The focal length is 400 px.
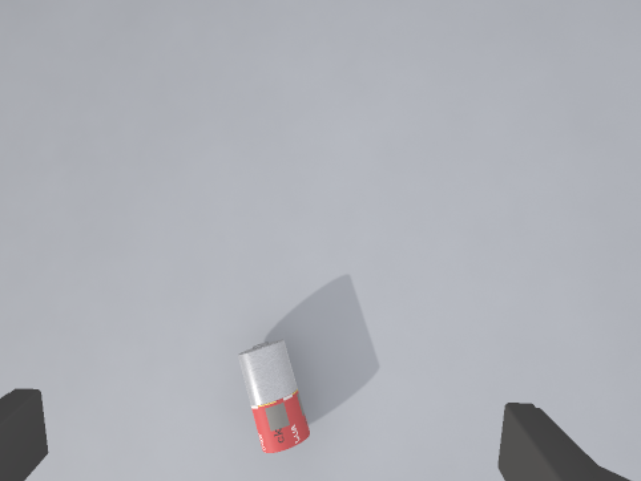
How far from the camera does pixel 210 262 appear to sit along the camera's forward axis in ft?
0.811

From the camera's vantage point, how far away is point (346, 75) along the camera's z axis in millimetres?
238

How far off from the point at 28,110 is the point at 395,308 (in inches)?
11.74

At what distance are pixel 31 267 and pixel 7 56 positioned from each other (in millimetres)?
168

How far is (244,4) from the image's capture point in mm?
257

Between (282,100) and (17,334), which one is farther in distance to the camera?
(17,334)

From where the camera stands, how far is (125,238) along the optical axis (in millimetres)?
262

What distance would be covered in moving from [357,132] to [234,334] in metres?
0.140

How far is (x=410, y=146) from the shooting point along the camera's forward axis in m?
0.227

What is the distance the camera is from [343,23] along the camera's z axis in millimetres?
241

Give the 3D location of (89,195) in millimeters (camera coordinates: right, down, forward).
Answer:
(-159, -31, 270)

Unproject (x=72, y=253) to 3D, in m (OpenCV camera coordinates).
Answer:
(-0.169, 0.008, 0.269)

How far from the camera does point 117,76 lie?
0.274 m

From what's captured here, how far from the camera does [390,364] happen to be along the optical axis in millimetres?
221

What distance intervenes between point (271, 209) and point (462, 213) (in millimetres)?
108

